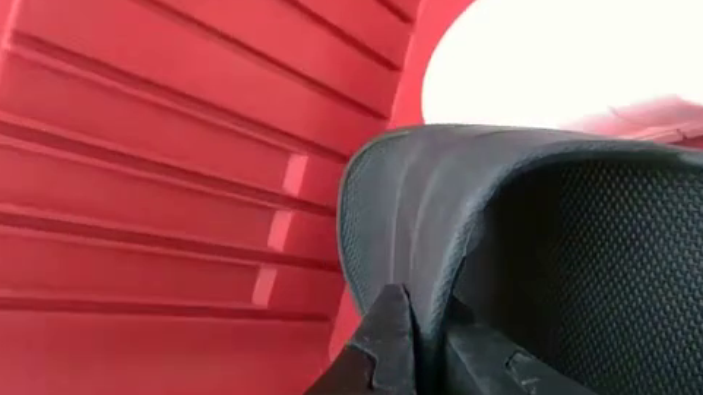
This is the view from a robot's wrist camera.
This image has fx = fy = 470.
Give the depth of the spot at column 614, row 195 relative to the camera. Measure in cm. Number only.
12.1
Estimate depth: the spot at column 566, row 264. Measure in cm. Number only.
13.1
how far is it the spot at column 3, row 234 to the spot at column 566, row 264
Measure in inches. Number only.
7.7
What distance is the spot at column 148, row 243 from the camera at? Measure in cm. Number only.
21.4
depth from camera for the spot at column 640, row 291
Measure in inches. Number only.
4.7
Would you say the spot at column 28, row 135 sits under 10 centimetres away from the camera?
no
